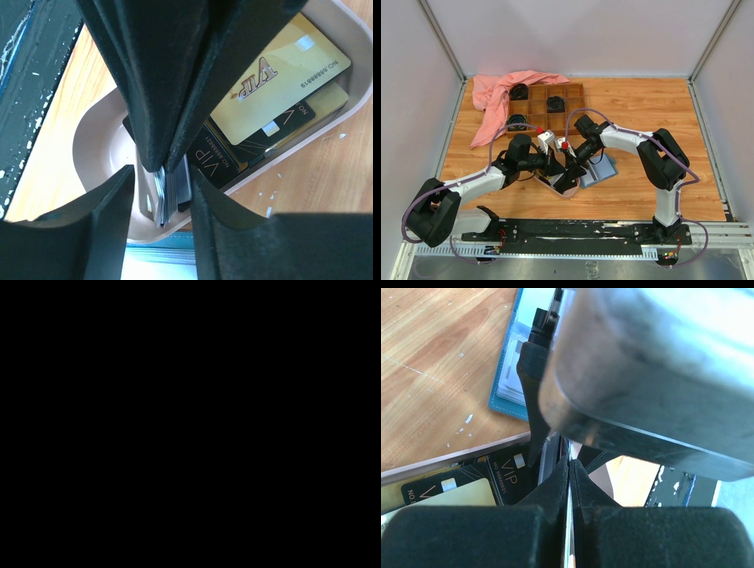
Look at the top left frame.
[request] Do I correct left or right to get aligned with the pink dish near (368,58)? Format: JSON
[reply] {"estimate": "right"}
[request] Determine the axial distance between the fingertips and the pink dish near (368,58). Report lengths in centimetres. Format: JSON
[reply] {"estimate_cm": 3.7}
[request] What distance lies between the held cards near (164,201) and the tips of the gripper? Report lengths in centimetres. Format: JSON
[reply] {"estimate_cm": 3.4}
